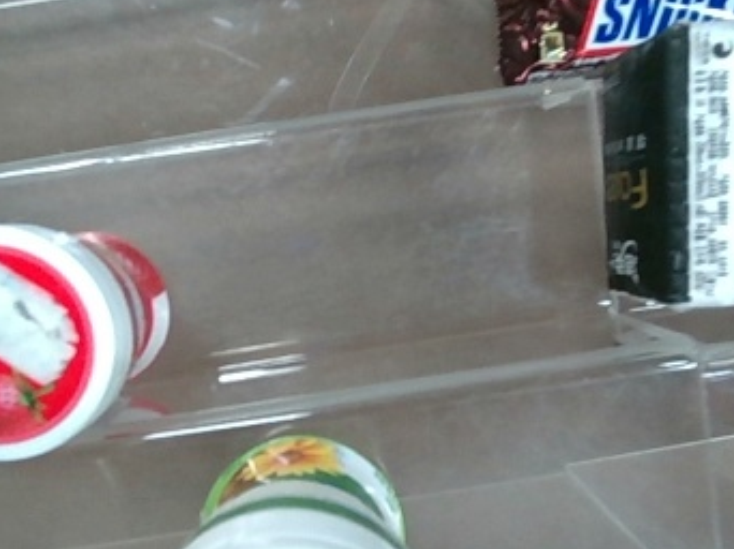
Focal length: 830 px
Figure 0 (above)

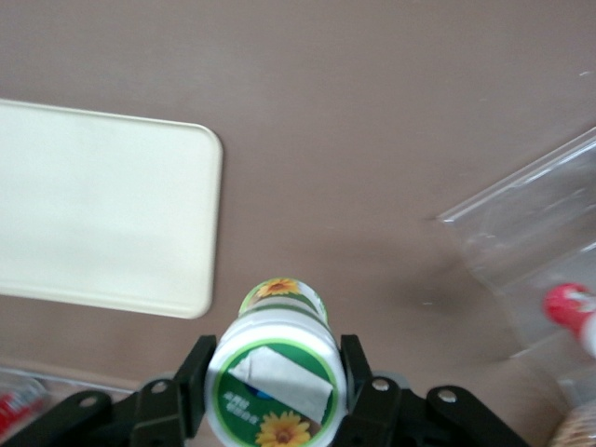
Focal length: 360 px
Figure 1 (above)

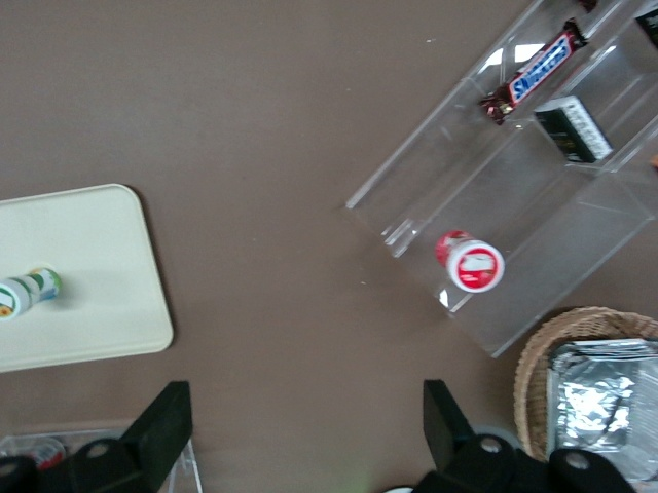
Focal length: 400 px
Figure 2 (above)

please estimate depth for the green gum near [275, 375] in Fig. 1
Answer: 12.9 cm
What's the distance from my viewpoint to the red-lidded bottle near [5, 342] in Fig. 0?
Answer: 18.3 cm
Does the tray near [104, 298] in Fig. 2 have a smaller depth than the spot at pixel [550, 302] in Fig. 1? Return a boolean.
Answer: false
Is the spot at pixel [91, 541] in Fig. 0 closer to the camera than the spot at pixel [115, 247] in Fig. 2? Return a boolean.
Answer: true
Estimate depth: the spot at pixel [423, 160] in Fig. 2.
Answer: 55.9 cm
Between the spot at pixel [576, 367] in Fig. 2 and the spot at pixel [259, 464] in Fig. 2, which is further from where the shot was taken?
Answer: the spot at pixel [259, 464] in Fig. 2
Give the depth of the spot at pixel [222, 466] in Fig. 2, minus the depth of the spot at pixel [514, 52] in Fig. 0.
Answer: 35.5 cm
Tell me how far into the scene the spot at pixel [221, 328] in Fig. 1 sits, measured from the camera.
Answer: 52.0 cm
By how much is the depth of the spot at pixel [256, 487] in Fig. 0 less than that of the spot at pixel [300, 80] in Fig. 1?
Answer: 28.6 cm
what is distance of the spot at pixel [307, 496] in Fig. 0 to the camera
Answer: 15.6 cm
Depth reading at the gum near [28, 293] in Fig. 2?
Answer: 54.5 cm
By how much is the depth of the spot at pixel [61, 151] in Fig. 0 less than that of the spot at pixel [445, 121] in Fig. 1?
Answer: 10.6 cm
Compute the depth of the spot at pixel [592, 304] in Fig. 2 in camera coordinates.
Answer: 60.3 cm
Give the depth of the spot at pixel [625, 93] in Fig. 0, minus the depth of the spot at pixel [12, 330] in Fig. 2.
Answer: -38.6 cm
